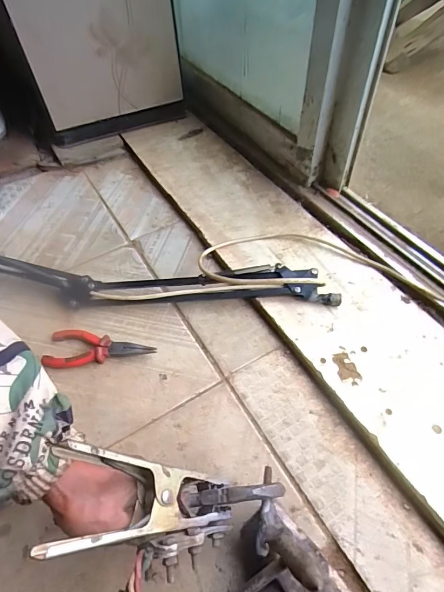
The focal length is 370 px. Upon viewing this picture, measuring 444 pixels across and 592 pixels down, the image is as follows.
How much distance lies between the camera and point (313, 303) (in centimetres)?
50.8

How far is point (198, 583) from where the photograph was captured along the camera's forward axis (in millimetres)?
338

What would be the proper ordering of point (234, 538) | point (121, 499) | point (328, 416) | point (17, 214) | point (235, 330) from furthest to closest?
point (17, 214)
point (235, 330)
point (328, 416)
point (234, 538)
point (121, 499)

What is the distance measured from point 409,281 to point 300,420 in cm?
25.7

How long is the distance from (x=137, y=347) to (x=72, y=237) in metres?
0.266

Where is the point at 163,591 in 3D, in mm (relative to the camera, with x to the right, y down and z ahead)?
(-53, 270, 334)

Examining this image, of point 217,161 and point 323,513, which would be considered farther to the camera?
point 217,161

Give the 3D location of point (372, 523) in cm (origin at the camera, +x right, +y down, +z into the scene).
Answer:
(14.8, 22.5, 36.1)

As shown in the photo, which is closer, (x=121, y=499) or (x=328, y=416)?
(x=121, y=499)

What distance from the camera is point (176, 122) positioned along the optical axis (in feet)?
2.528

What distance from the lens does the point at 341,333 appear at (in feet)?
1.588

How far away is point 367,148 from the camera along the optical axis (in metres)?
0.663

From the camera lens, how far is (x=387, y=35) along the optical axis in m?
0.467

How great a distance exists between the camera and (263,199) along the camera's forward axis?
0.641 m

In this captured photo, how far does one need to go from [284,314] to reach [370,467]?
0.207 meters

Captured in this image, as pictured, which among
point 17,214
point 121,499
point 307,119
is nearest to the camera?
point 121,499

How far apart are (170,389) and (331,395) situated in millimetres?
195

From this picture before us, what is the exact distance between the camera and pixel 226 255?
1.869 feet

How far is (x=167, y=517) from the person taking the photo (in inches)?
11.35

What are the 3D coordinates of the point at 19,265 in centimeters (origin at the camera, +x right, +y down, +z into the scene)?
(-30.0, -4.5, 54.1)

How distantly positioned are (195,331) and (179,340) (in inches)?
0.99

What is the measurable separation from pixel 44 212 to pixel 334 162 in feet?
1.679

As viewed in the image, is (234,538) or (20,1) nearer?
(234,538)
